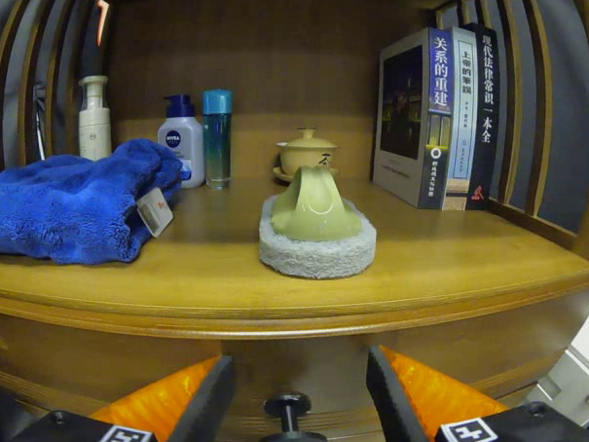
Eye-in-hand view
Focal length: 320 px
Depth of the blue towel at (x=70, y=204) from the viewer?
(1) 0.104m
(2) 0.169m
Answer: 2
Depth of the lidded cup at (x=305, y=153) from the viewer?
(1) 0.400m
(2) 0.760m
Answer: 1
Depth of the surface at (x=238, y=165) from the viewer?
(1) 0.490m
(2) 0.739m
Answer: 1
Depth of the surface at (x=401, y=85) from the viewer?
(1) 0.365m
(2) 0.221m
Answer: 1
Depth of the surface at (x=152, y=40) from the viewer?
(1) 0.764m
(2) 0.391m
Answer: 2
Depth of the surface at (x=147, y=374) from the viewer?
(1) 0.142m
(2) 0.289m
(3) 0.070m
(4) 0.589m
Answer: 1
